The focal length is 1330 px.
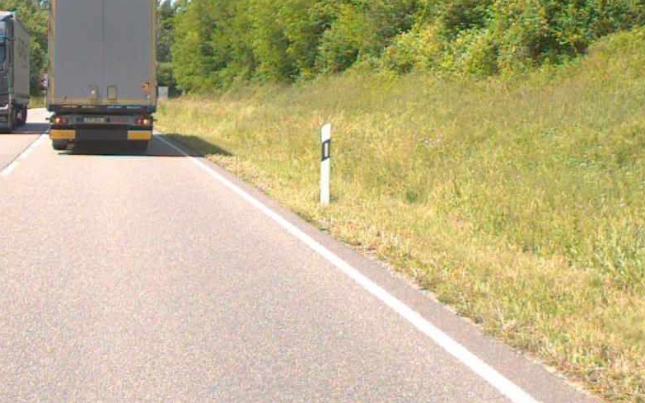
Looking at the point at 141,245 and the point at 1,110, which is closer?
the point at 141,245

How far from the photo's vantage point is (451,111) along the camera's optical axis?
30.3 metres

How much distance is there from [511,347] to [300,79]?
53.4 m

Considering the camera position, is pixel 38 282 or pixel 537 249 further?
pixel 537 249

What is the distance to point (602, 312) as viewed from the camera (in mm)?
9607

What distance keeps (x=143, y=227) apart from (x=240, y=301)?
534 cm

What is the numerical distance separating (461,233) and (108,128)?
738 inches

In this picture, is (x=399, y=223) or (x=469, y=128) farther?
(x=469, y=128)

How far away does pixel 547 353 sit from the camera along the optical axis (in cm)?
824

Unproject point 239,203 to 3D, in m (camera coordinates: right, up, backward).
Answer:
(-1.16, -0.02, -18.54)

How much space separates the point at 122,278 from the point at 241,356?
3224 millimetres

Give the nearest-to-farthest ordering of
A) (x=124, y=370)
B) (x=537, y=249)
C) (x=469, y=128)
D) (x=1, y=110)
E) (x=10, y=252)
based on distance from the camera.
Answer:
(x=124, y=370), (x=10, y=252), (x=537, y=249), (x=469, y=128), (x=1, y=110)

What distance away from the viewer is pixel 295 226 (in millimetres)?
15385

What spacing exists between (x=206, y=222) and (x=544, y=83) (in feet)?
48.5

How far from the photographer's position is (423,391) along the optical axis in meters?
7.05

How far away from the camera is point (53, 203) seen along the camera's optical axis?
57.5 feet

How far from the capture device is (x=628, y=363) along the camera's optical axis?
25.6 ft

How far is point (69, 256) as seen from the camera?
1209cm

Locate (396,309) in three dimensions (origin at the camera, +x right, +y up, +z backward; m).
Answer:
(0.52, -0.72, -9.69)

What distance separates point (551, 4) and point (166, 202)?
15.4 metres

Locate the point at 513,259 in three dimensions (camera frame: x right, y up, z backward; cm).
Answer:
(178, -51, -1296)

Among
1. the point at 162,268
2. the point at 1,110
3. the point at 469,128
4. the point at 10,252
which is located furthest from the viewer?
the point at 1,110

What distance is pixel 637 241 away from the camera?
11.6 meters
